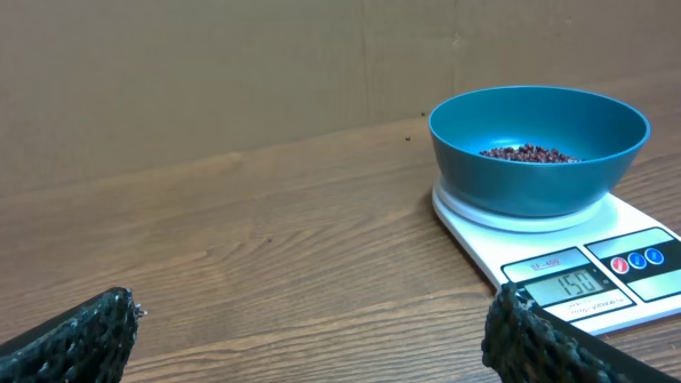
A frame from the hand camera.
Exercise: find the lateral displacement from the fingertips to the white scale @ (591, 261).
Right: 21.1 cm.
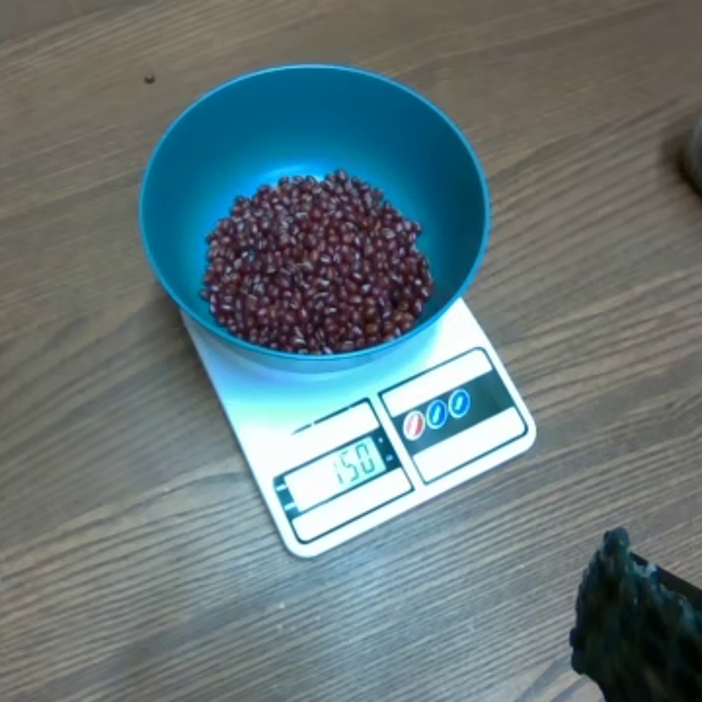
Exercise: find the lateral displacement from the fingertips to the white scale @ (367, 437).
Right: 4.2 cm.
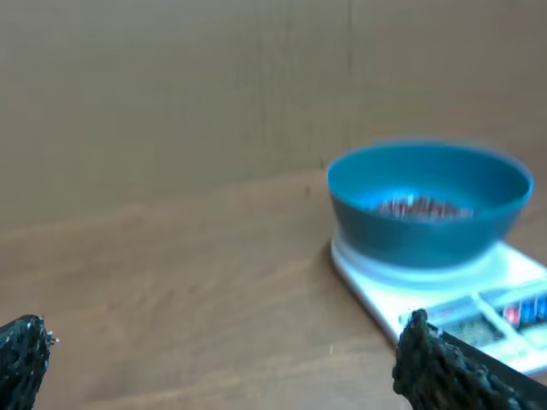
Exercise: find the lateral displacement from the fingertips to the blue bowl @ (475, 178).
Right: 24.9 cm.
